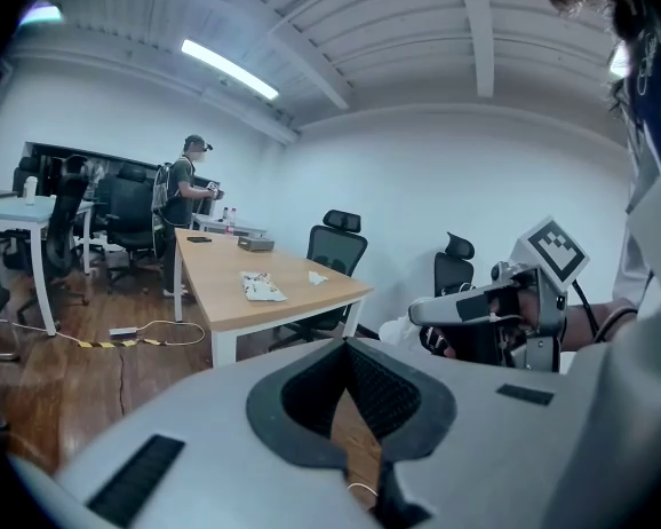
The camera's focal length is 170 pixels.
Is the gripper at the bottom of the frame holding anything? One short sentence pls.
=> No, there's nothing visible between its dark jaws.
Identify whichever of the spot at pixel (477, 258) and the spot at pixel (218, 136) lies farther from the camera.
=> spot at pixel (218, 136)
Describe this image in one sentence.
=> A wide-angle view from a gripper in a white-walled office with a wood floor, showing tables, black office chairs, a person in a cap wearing a backpack, and another gripper device with a square black-and-white marker at the right.
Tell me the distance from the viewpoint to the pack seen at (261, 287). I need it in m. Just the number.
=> 0.50
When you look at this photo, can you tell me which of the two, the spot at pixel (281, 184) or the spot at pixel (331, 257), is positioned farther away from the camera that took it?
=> spot at pixel (281, 184)
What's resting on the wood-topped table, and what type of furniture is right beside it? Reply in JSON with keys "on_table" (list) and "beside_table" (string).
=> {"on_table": ["white patterned packet or cloth", "small crumpled white item", "grey box-like object", "flat dark object"], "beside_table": "black office chair"}
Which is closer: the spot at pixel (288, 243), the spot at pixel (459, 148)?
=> spot at pixel (459, 148)
